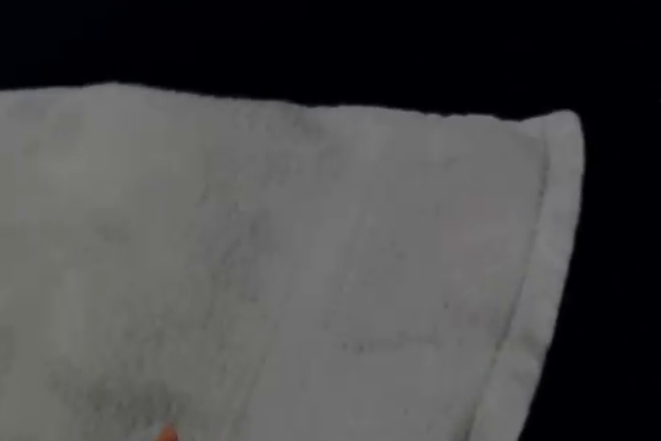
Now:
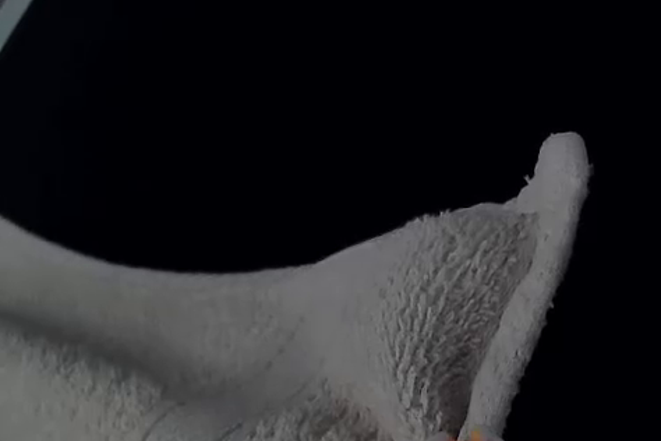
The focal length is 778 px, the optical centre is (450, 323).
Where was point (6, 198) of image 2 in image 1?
out of view
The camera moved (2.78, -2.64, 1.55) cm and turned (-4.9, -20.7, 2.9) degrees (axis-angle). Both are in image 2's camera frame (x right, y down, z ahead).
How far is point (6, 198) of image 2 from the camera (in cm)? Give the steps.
Match in image 1: out of view, so can't triangulate
Depth ≈ 43.4 cm
